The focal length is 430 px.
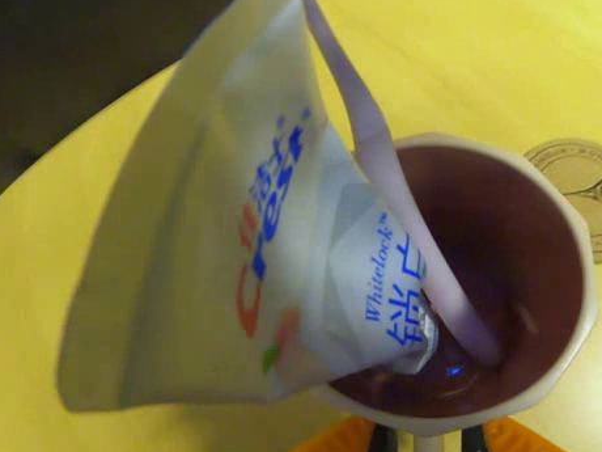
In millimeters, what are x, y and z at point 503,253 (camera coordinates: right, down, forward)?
(56, 9, 107)

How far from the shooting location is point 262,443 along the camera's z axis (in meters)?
0.196

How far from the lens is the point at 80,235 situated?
0.296 m

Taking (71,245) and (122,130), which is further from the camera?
(122,130)

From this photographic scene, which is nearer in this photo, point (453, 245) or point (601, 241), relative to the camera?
point (453, 245)

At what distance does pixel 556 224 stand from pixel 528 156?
0.176 meters

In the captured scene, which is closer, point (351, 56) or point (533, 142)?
point (533, 142)

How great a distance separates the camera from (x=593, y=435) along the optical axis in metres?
0.147

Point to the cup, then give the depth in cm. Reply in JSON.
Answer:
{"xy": [500, 267], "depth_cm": 11.3}

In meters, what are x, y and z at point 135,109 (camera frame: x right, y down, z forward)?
(-0.154, -0.112, 0.342)

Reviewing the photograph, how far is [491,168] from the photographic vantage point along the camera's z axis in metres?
0.084

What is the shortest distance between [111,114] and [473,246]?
35.0cm

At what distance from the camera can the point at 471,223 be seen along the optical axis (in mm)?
107

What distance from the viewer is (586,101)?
0.230m

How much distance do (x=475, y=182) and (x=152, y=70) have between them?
352mm

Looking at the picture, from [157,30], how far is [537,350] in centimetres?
36.7

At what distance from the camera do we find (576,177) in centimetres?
20.9

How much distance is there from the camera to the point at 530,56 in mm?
260
